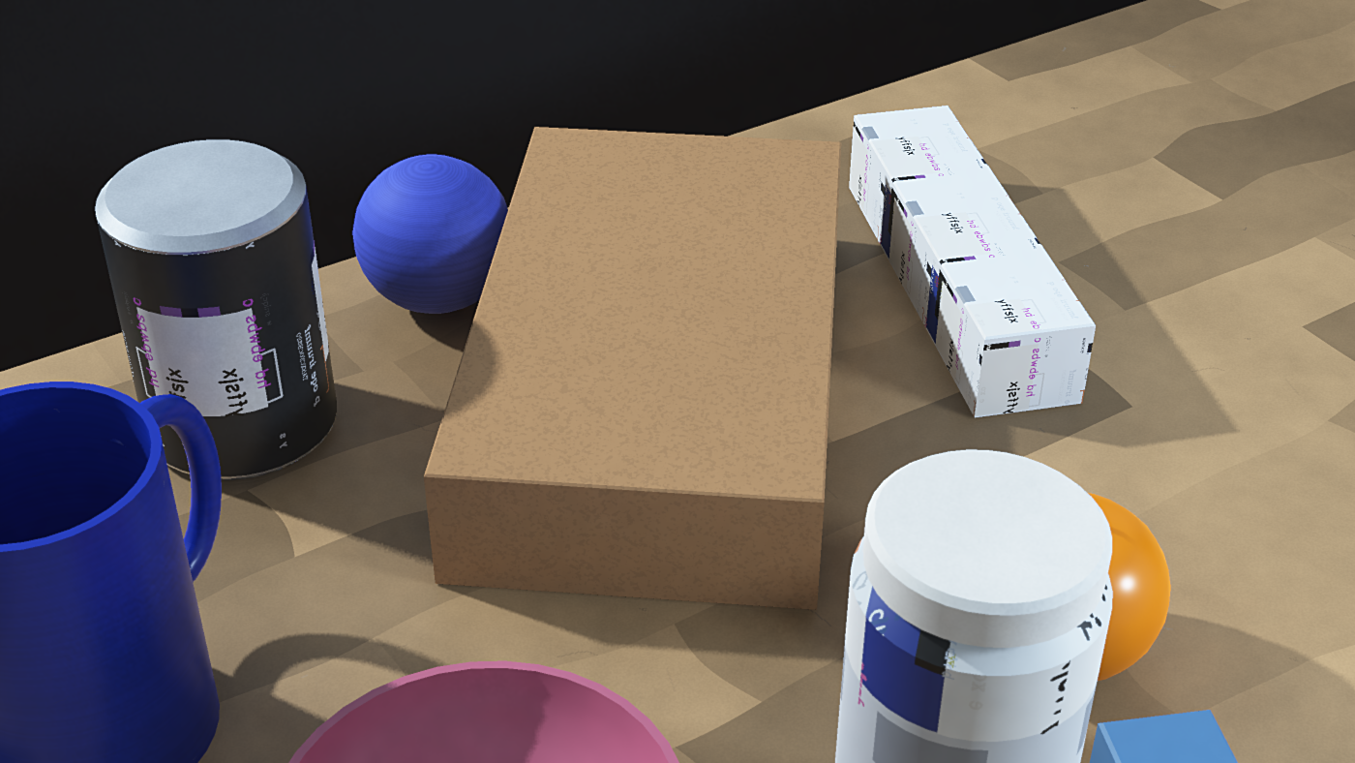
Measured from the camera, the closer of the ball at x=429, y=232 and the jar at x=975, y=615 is the jar.
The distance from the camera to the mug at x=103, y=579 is 51.6 centimeters.
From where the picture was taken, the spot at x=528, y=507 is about 62.1 centimeters away.
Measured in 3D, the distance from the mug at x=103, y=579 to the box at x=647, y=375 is 21.8 centimeters.
